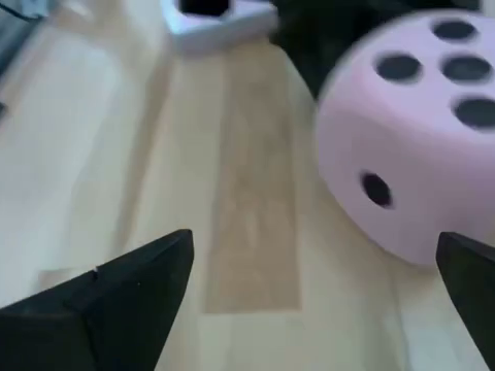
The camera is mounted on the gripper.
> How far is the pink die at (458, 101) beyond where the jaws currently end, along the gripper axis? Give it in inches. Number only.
0.3
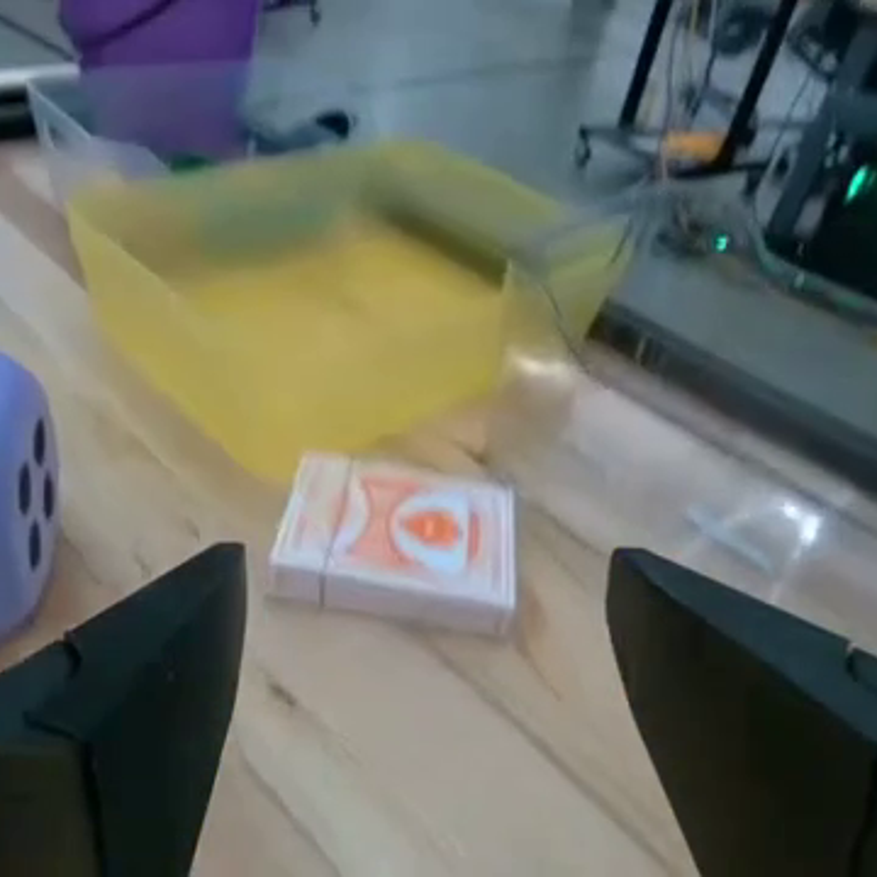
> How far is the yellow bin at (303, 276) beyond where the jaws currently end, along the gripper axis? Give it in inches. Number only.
16.1
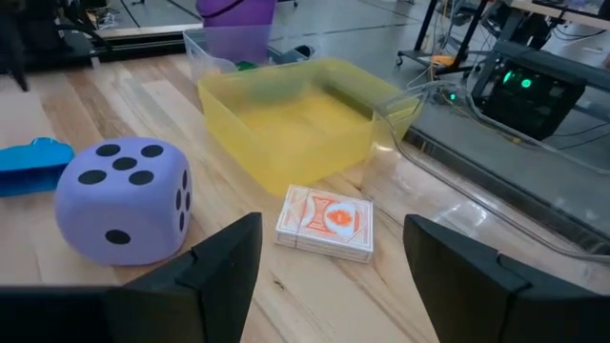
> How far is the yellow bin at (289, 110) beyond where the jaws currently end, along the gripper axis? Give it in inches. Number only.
15.9
